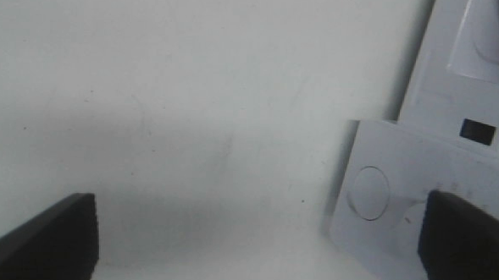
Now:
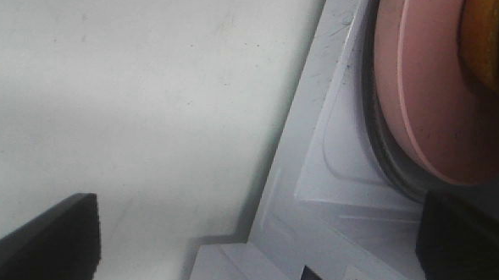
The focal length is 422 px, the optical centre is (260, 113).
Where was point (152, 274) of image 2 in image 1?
[320, 145]
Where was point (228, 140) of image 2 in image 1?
[378, 33]
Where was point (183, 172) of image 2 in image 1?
[344, 58]
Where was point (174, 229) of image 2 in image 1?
[336, 108]
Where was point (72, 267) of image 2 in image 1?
on the gripper
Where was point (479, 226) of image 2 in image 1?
on the gripper
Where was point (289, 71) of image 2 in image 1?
out of view
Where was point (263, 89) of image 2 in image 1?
out of view
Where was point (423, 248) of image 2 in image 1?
on the gripper
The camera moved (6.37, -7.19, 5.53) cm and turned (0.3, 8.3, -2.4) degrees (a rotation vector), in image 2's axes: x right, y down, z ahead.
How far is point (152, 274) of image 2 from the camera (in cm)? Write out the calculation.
In image 1: (320, 145)
Lens distortion: small
Without the rotation = (320, 145) rotated by (-0.3, -8.3, 2.4) degrees = (257, 148)
Shift in y = 148 - 274 = -126 px
Pixels from centre = 148 - 113 = 35 px
Depth = (focal length * move down - pixels from centre * move ahead) / shift = (422 * (-7.19) - 35 * 5.53) / (-126) = (-3034.18 - 193.55) / (-126) = -3227.73 / (-126) = 25.6 cm
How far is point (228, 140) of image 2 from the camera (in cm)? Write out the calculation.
In image 1: (378, 33)
Lens distortion: small
Without the rotation = (378, 33) rotated by (-0.3, -8.3, 2.4) degrees = (317, 41)
Shift in y = 41 - 140 = -99 px
Pixels from centre = 41 - 113 = -72 px
Depth = (focal length * move down - pixels from centre * move ahead) / shift = (422 * (-7.19) - (-72) * 5.53) / (-99) = (-3034.18 - (-398.16)) / (-99) = -2636.02 / (-99) = 26.6 cm
